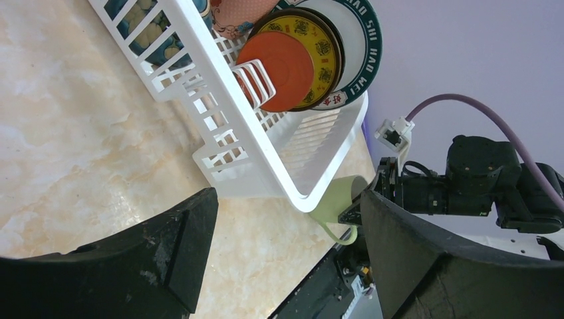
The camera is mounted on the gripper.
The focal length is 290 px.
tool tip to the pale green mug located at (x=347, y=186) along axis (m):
0.195
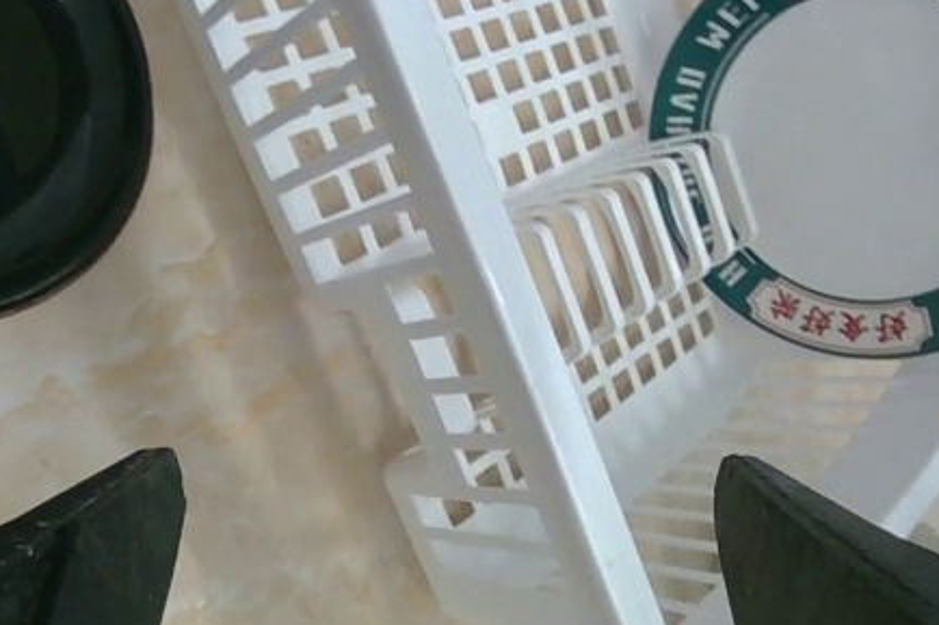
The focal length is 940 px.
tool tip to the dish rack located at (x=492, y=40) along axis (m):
0.309
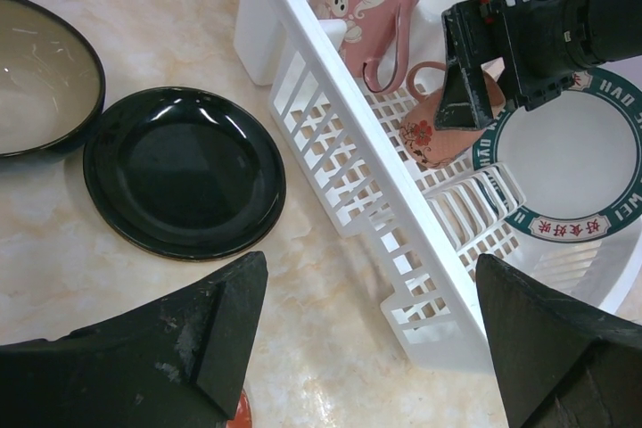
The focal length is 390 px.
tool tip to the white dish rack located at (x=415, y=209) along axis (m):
0.081
